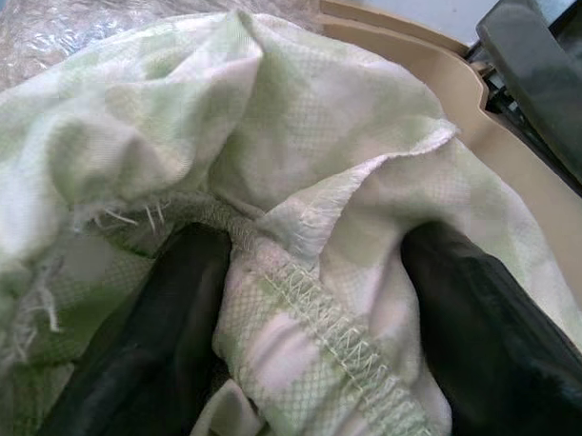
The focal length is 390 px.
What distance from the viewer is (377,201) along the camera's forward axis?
0.292 ft

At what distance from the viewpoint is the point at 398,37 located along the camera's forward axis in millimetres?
335

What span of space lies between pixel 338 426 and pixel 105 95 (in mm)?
69

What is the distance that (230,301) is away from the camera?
0.247 feet

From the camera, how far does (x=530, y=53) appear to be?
34.7 cm

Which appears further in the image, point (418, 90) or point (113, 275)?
point (418, 90)

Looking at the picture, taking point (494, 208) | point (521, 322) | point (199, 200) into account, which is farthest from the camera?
point (494, 208)

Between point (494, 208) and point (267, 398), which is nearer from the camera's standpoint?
point (267, 398)

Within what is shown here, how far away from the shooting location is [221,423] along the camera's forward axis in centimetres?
6.7

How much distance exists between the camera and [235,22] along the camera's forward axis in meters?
0.084

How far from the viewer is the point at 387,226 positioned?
0.092m

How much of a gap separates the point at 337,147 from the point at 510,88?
355 millimetres

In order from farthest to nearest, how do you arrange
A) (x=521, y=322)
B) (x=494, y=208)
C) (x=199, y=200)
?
(x=494, y=208) → (x=199, y=200) → (x=521, y=322)

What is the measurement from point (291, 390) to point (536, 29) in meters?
0.402

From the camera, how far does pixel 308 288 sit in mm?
74

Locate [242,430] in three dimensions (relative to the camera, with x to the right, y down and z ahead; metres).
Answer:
(-0.008, 0.037, 0.067)

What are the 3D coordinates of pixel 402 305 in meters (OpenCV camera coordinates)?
(0.024, 0.018, 0.082)

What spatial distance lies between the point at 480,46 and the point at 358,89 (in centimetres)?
35.8

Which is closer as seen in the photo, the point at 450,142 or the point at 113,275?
the point at 113,275

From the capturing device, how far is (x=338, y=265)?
0.272 ft

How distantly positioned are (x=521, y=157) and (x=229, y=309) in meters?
0.373

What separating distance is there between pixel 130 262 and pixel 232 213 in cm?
2.4

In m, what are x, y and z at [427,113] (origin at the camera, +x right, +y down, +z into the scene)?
(0.035, -0.027, 0.101)
